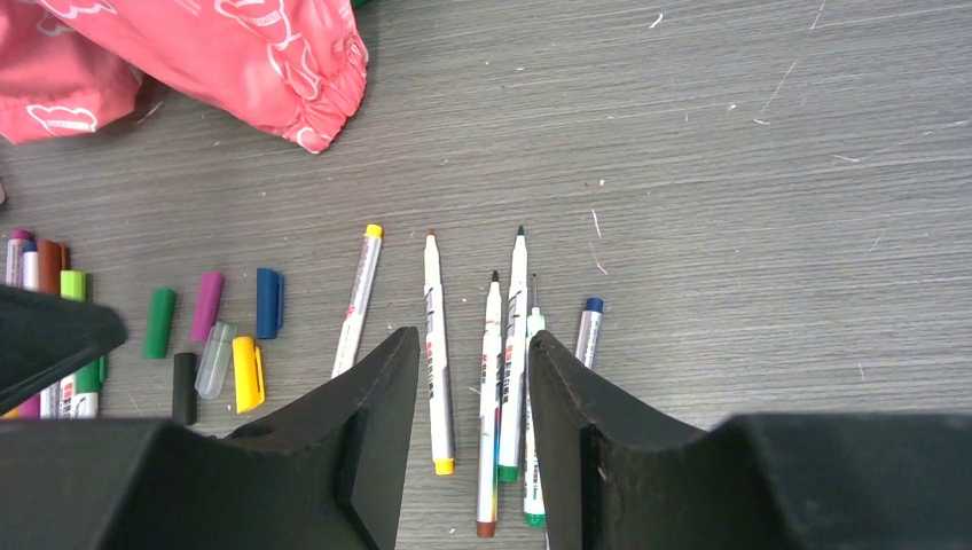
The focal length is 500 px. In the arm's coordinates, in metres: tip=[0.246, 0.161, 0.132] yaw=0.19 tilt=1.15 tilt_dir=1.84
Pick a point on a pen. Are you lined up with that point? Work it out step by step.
Pen: pixel (511, 415)
Going straight down, the gripper lands at: (509, 373)
Offset right in the picture ≈ 0.001 m
Offset up in the picture ≈ -0.022 m
Picture right, in the arm's axes = (cos(yaw), sin(yaw)) = (cos(0.19), sin(0.19)) = (0.982, 0.189)
Picture up, in the arm's axes = (-sin(yaw), cos(yaw)) = (-0.189, 0.982)
Move = offset right · picture right + offset up · picture up = 0.001 · (0.982, 0.189) + (-0.022) · (-0.189, 0.982) = (0.005, -0.021) m
Goal = tip + move = (0.246, 0.161) + (0.005, -0.021) = (0.251, 0.140) m
Distance to move = √(0.005² + (-0.021)²) = 0.022 m
Lined up (within 0.02 m)? 0.022 ≥ 0.02, so no
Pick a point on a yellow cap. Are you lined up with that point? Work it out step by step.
Yellow cap: pixel (444, 464)
Going straight down, the gripper lands at: (509, 373)
Offset right in the picture ≈ -0.034 m
Offset up in the picture ≈ -0.045 m
Picture right, in the arm's axes = (cos(yaw), sin(yaw)) = (cos(0.19), sin(0.19)) = (0.982, 0.189)
Picture up, in the arm's axes = (-sin(yaw), cos(yaw)) = (-0.189, 0.982)
Move = offset right · picture right + offset up · picture up = -0.034 · (0.982, 0.189) + (-0.045) · (-0.189, 0.982) = (-0.025, -0.051) m
Goal = tip + move = (0.246, 0.161) + (-0.025, -0.051) = (0.221, 0.110) m
Distance to move = √((-0.025)² + (-0.051)²) = 0.057 m
Lined up (within 0.02 m)? 0.057 ≥ 0.02, so no
